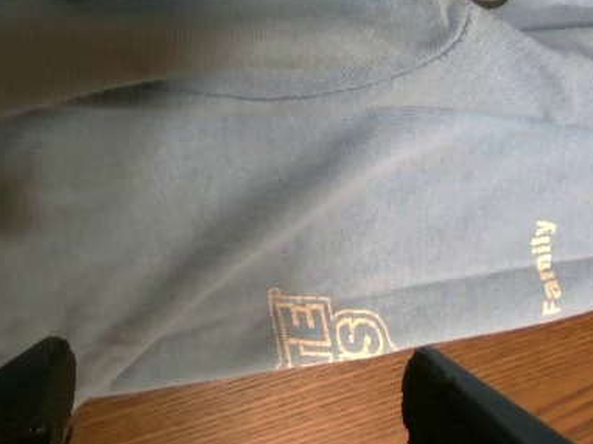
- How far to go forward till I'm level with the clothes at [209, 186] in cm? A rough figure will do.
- 5 cm
